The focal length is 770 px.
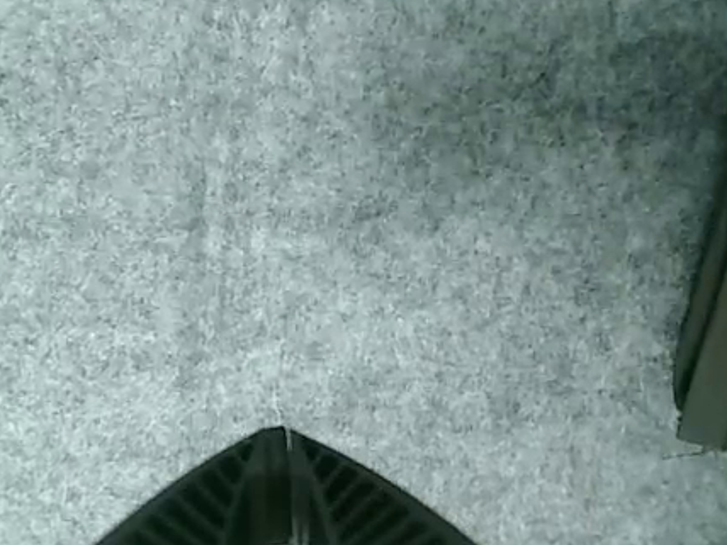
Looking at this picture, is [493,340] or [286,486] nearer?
[286,486]

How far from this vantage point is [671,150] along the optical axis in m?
0.193

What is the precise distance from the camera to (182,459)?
21.1 centimetres

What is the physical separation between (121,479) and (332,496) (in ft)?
0.412

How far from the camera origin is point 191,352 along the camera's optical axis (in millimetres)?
204

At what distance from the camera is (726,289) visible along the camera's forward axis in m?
0.198

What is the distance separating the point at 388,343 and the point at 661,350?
0.072 meters

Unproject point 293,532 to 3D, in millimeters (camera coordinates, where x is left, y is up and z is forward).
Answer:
(11, -39, 113)

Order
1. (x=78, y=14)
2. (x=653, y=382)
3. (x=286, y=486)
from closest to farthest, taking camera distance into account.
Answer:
(x=286, y=486), (x=78, y=14), (x=653, y=382)

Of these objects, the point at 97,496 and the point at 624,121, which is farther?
the point at 97,496

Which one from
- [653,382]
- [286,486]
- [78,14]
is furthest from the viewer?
[653,382]

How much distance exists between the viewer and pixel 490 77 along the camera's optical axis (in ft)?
0.619

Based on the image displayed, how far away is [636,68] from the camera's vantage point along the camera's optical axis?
188 millimetres

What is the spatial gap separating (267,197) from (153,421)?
70mm

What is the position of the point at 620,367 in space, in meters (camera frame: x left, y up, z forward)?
(-0.068, -0.025, 0.206)

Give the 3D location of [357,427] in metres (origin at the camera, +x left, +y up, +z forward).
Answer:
(0.002, -0.042, 0.208)

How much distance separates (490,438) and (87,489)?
0.377 feet

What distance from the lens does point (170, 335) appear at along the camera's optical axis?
0.665ft

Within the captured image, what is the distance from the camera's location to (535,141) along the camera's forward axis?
0.192 meters

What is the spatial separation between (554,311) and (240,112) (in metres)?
0.095

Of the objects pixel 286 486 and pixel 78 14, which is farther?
pixel 78 14

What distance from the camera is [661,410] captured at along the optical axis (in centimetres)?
20.9
